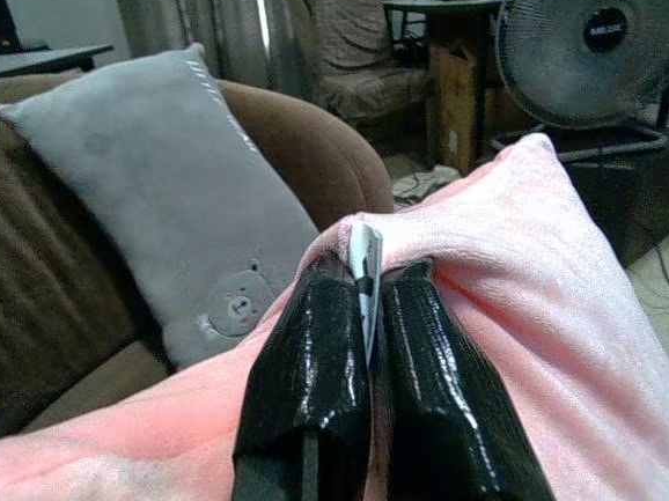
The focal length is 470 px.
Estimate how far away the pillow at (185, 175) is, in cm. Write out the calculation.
Real size: about 21.2 cm
Opposite edges: (106, 232), (244, 134)
Size in pixels = sqrt((244 - 106)^2 + (232 - 134)^2) = 169 px
Depth = focal length * real size / size in pixels = 470 * 21.2 / 169 = 59.0 cm
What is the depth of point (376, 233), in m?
0.09
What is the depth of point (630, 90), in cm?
118.8
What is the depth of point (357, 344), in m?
0.07
